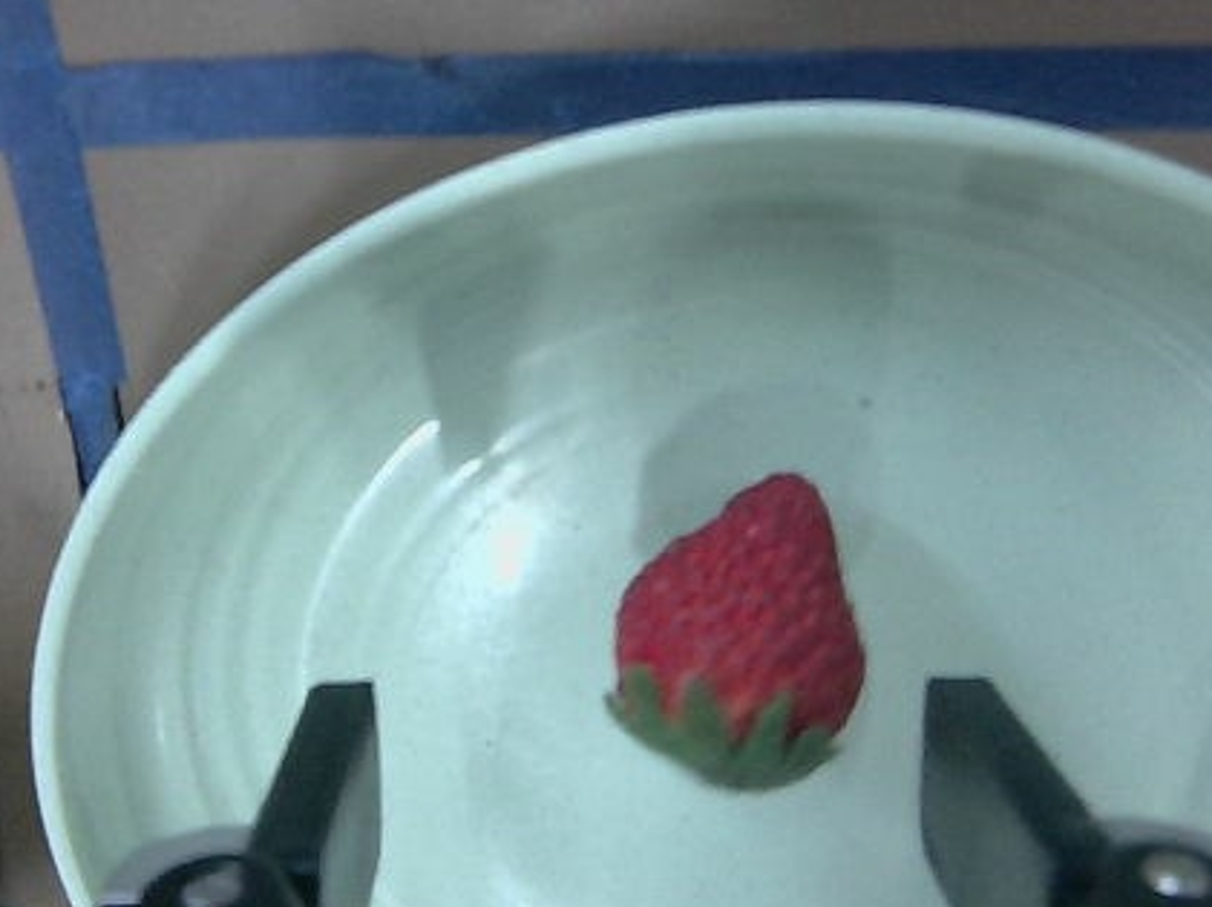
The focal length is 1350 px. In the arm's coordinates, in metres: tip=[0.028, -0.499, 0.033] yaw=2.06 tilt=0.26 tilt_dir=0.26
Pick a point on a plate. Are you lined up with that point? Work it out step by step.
Plate: pixel (1124, 436)
Going straight down, the gripper lands at: (654, 666)
Offset right in the picture ≈ 0.057 m
Offset up in the picture ≈ 0.029 m
Picture right, in the arm's axes = (cos(yaw), sin(yaw)) = (cos(2.06), sin(2.06)) = (-0.470, 0.883)
Picture up, in the arm's axes = (-sin(yaw), cos(yaw)) = (-0.883, -0.470)
Move = offset right · picture right + offset up · picture up = 0.057 · (-0.470, 0.883) + 0.029 · (-0.883, -0.470) = (-0.052, 0.037) m
New position = tip + move = (0.028, -0.499) + (-0.052, 0.037) = (-0.024, -0.462) m
Distance to move = √((-0.052)² + 0.037²) = 0.064 m
Lined up (within 0.02 m)? 0.064 ≥ 0.02, so no
